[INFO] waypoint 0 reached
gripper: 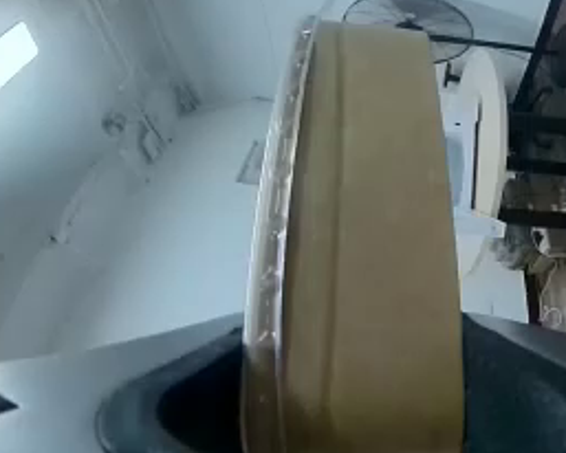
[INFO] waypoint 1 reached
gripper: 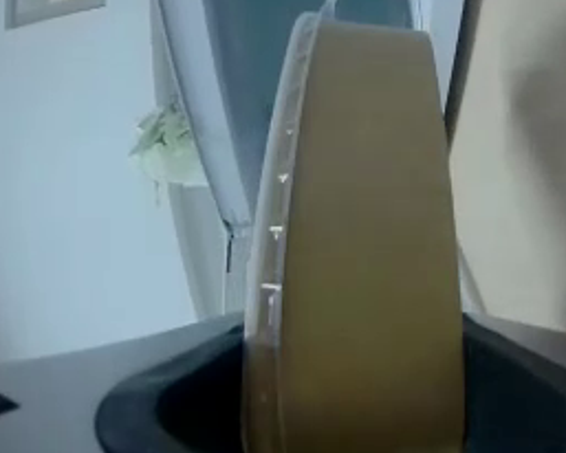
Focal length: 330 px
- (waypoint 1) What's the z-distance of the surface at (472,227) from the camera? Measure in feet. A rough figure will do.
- ~1 foot
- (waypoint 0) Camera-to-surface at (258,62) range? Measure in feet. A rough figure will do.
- ~9 feet
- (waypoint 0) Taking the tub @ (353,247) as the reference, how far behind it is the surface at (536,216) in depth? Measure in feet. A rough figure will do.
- ~3 feet
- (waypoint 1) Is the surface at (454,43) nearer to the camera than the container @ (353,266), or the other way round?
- the container @ (353,266)
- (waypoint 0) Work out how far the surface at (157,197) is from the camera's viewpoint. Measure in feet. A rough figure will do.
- ~9 feet
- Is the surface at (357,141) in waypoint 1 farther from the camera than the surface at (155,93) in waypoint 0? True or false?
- false
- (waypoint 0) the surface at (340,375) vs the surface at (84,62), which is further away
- the surface at (84,62)
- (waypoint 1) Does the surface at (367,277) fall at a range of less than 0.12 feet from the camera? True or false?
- false
